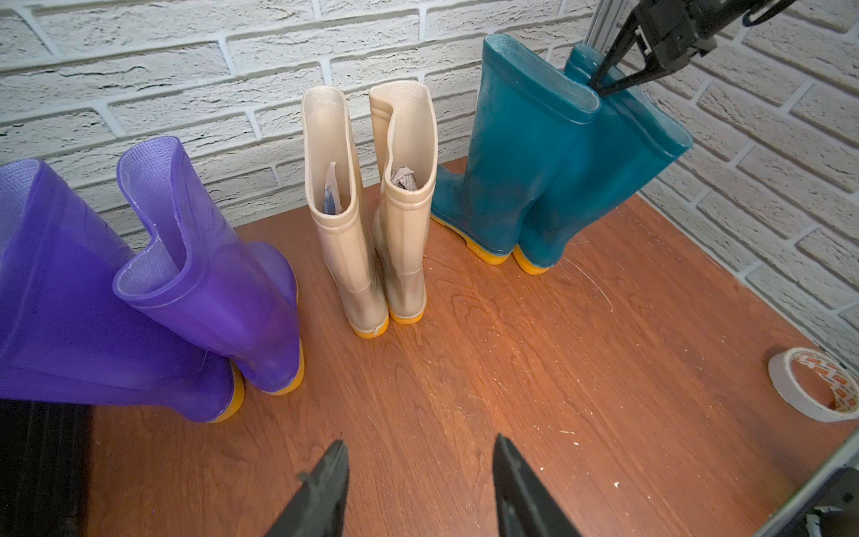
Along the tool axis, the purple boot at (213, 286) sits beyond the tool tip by 0.120 m.
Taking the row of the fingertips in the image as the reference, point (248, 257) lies above it.
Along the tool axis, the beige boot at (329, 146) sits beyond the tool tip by 0.274 m.
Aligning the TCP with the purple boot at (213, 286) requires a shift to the left.
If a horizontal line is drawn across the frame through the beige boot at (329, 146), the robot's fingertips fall below it.
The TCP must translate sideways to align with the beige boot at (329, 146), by 0.097 m to the left.
